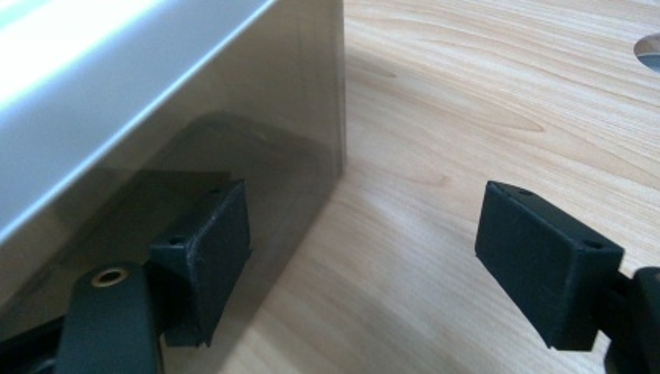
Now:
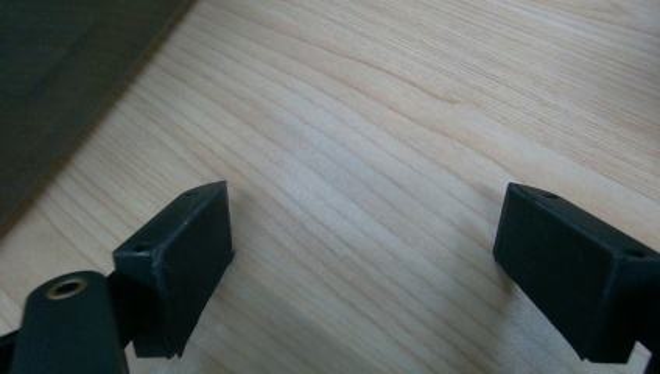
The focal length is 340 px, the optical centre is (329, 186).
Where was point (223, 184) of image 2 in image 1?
on the gripper
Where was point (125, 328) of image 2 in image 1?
on the gripper
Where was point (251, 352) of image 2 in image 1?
out of view
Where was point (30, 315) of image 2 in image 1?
on the gripper
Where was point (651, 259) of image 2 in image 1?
on the gripper
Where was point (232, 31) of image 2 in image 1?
[288, 358]
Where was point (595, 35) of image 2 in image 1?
out of view
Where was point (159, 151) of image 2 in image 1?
out of view
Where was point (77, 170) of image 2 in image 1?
out of view
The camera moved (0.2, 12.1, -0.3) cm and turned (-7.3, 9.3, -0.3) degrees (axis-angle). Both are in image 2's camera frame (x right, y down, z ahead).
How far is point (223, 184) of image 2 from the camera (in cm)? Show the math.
Same point in image 1: it moves with the camera, so can't triangulate
Depth by eye ≈ 8.8 cm
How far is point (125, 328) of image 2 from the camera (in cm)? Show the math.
Same point in image 1: it moves with the camera, so can't triangulate
Depth by eye ≈ 6.0 cm
